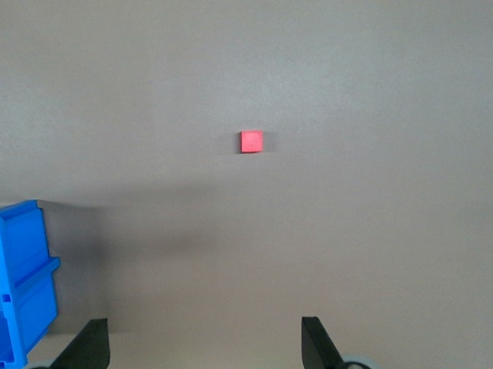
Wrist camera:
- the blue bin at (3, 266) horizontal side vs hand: left
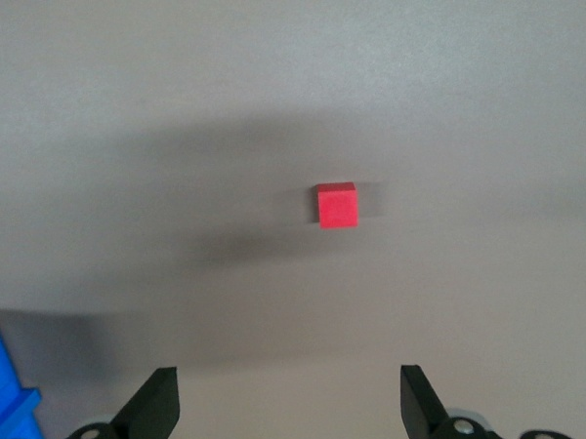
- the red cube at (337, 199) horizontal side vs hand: right
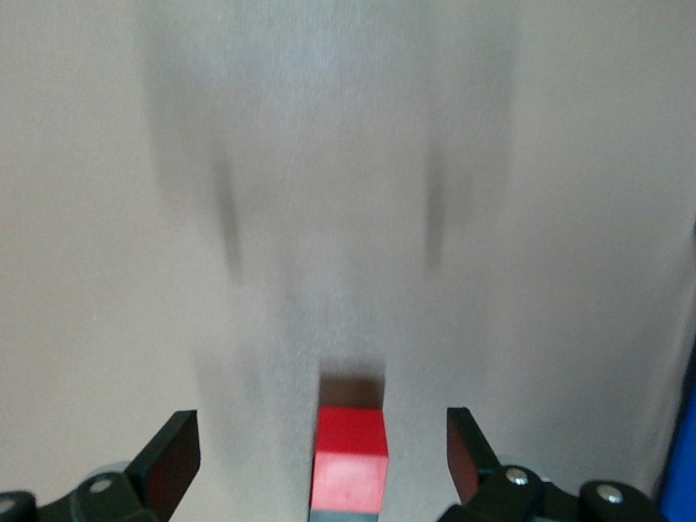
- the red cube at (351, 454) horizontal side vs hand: right
